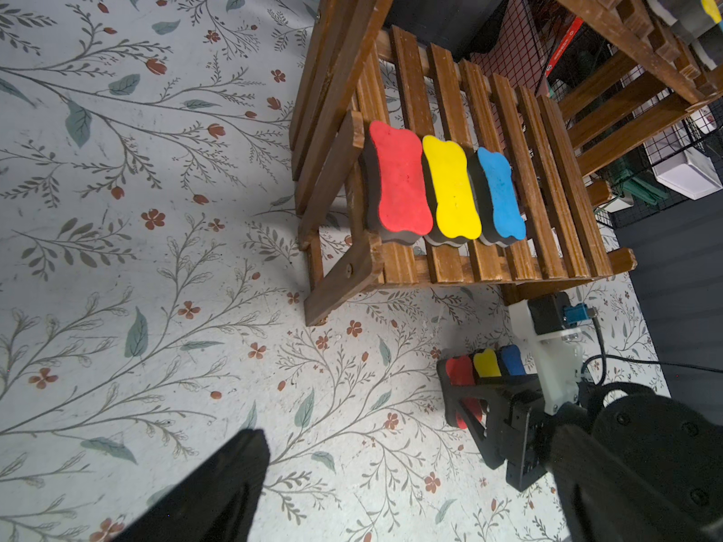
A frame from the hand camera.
**Question:** Give the sideways, vertical and forward/back distances from the fingertips to the yellow eraser at (457,219). In metres, please. Format: JSON Positive means right and up and forward.
**Answer:** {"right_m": 0.035, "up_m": 0.027, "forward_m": 0.128}

**Question:** Where do I need to move, side to side and up and down, to be pointing at the red eraser at (403,207) (metres)? Format: JSON Positive means right and up.
**Answer:** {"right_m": 0.000, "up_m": 0.039}

**Question:** How far away is the blue eraser at (509,352) from the hand's fingertips (metres)? Format: JSON
**Answer:** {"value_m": 0.321}

**Question:** If the hand keeps moving straight where it points, how far until the fingertips are level with the red eraser at (403,207) (metres)? Format: JSON
**Answer:** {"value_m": 0.110}

